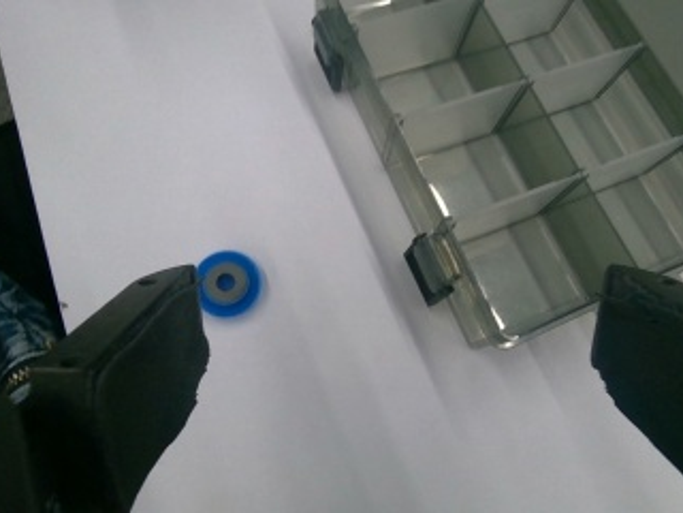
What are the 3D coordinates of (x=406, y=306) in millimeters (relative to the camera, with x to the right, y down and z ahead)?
(29, 22, 208)

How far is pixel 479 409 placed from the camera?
0.646ft

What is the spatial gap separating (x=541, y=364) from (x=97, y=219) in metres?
0.21

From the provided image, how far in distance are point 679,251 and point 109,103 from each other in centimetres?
29.1

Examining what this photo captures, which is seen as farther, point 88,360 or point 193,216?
point 193,216

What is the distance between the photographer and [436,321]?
0.21 metres

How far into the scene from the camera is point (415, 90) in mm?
242

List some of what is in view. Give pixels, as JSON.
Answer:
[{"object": "ring", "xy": [227, 285]}]

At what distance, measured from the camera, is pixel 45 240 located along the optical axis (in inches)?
8.14

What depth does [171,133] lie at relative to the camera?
0.742 feet

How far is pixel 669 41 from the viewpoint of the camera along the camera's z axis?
0.840 feet

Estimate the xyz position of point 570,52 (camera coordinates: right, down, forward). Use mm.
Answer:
(130, -116, 258)

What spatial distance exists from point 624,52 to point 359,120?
0.415 feet

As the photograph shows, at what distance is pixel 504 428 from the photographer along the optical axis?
195 millimetres

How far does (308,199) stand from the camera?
0.22 metres

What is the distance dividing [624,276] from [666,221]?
0.621 ft

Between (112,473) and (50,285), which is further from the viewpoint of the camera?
(50,285)

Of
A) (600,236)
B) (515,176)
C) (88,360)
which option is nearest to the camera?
(88,360)
